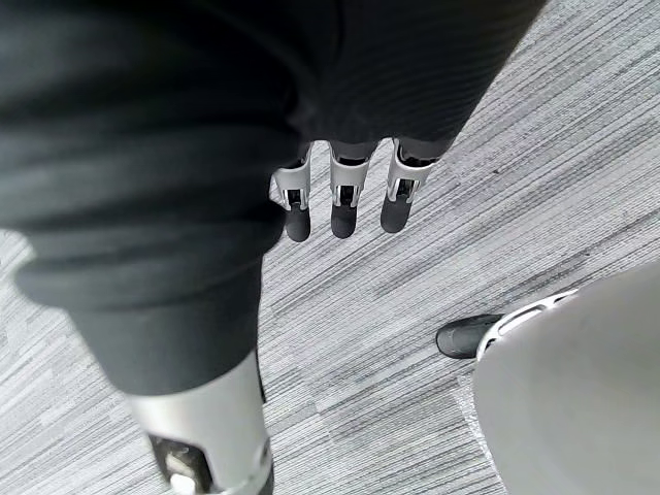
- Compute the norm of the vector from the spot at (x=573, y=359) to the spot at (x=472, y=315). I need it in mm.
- That's roughly 499 millimetres.
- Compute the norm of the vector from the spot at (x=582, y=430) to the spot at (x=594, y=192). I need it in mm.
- That's roughly 578 millimetres.
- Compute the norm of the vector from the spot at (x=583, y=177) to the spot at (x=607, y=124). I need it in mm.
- That's roughly 95 millimetres.
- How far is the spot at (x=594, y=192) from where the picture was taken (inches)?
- 20.0 inches.
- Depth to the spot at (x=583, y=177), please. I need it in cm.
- About 51.4 centimetres from the camera.
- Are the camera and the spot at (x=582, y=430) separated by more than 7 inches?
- No.
